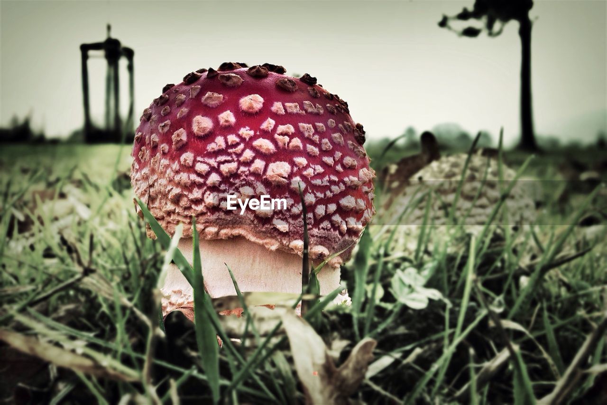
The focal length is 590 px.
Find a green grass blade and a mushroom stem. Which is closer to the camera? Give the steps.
Green grass blade: pixel (205, 321), depth ≈ 14.2 cm
Mushroom stem: pixel (243, 269), depth ≈ 18.8 cm
Depths: 14.2 < 18.8
Closer: green grass blade
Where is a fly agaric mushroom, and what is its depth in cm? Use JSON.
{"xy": [251, 164], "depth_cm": 17.8}
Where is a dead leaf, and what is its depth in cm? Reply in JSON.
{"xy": [323, 363], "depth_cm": 14.9}
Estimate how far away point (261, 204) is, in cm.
17.9
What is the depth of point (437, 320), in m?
0.239
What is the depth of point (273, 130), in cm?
18.1
